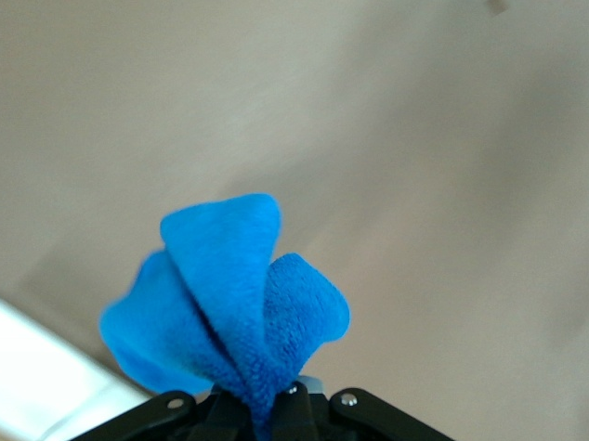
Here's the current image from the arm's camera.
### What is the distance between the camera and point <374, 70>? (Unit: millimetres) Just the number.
437

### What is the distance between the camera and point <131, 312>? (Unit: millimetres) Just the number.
149

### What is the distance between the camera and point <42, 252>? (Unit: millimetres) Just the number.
325

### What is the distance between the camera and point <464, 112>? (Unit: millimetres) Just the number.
470

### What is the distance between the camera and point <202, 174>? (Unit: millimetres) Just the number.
371

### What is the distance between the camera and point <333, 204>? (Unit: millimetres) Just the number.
409

